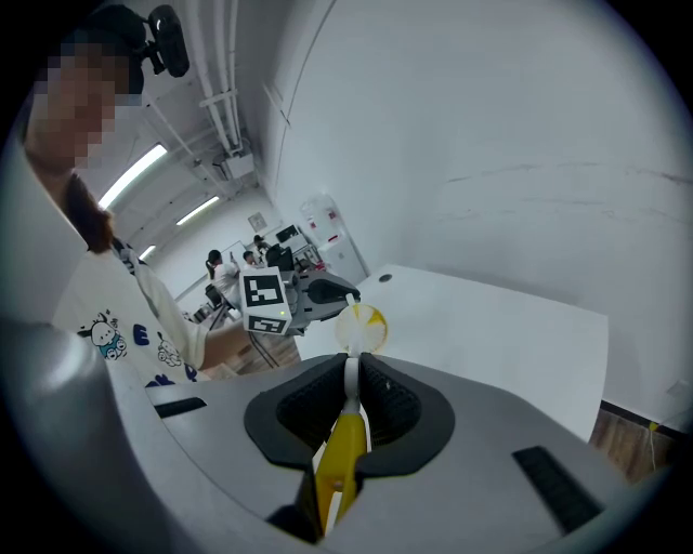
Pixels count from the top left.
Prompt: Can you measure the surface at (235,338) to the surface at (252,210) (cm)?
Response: 534.6 cm

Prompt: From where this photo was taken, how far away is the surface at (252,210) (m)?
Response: 4.361 m

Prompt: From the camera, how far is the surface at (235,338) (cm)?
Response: 30.7 cm

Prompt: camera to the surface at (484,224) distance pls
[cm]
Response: 52.7 cm

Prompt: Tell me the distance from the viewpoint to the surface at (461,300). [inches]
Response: 17.7 in

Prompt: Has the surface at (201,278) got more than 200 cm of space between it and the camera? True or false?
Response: true

